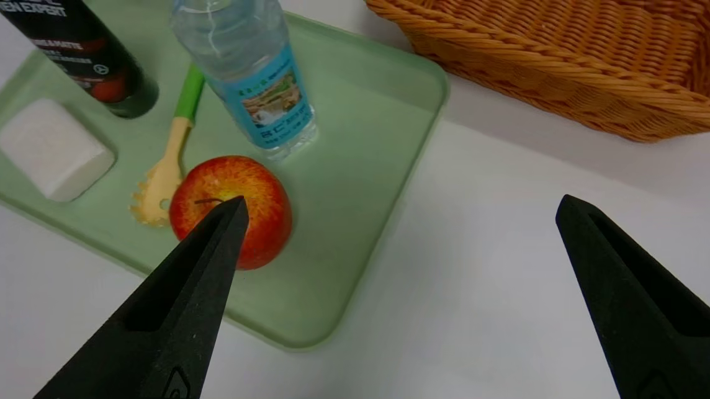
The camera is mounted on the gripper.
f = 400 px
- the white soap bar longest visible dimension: 3.4 inches
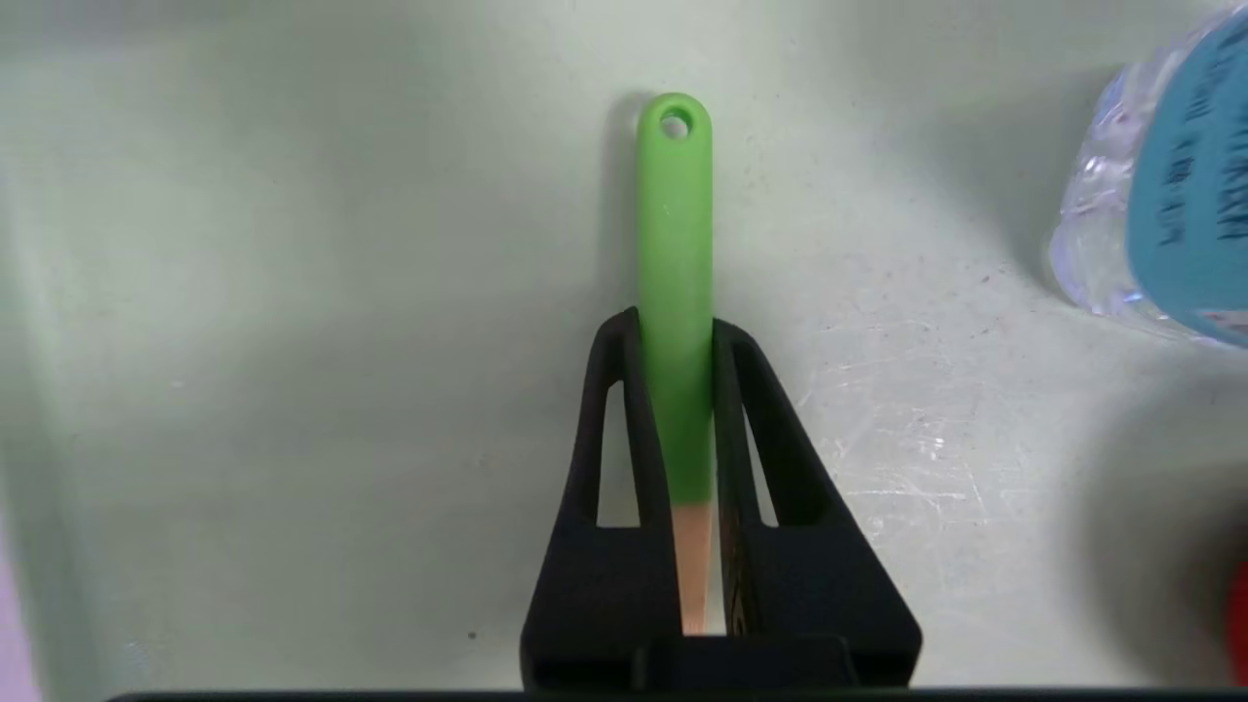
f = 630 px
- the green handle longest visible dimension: 3.1 inches
